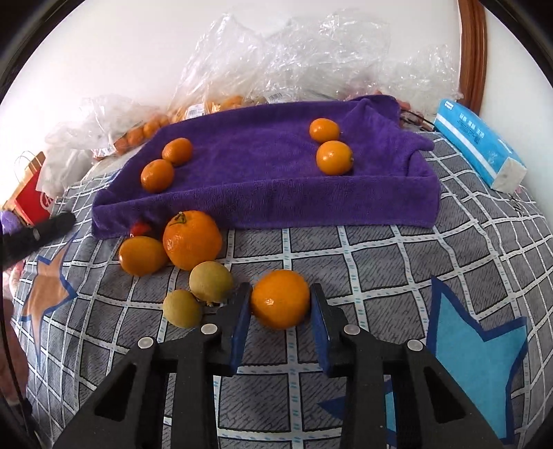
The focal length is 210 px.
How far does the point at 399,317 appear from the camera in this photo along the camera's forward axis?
108mm

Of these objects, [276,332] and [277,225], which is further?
[277,225]

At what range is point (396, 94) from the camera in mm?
298

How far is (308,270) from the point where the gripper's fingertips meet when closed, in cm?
2.3

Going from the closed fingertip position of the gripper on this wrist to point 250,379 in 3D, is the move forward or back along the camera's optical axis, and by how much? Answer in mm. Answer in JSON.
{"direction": "back", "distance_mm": 34}

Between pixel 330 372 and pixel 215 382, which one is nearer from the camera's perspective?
pixel 330 372

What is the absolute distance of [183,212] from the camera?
13.6 cm

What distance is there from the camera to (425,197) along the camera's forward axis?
13.4cm

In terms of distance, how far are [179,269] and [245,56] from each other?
1.275 feet

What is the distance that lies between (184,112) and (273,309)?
42.4 centimetres

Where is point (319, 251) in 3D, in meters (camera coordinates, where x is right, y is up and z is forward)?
(0.028, -0.012, 0.148)

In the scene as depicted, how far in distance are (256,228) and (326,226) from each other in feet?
0.175

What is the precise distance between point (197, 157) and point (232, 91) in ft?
0.626

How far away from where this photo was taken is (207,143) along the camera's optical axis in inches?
10.79

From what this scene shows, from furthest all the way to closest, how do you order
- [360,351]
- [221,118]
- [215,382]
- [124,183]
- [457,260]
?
[221,118], [124,183], [457,260], [215,382], [360,351]

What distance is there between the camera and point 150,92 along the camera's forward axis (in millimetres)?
365

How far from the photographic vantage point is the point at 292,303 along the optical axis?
0.324ft

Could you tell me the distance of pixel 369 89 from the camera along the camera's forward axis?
26.9cm

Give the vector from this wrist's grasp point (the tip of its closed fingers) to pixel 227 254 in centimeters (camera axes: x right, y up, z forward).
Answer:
(-4.1, 2.2, 2.7)

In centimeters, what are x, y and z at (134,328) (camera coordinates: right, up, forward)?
(-10.4, -6.7, 11.5)

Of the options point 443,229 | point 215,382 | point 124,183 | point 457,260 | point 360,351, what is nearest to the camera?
point 360,351

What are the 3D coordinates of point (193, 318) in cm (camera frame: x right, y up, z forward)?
(-5.2, -4.9, 11.2)

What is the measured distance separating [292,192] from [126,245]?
134 mm

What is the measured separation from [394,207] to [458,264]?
6.9 cm

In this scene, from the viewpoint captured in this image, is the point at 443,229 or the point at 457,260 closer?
the point at 457,260

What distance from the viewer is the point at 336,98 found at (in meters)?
0.296

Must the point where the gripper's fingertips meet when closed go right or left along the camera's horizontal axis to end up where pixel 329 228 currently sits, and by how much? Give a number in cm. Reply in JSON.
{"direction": "right", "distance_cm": 3.6}
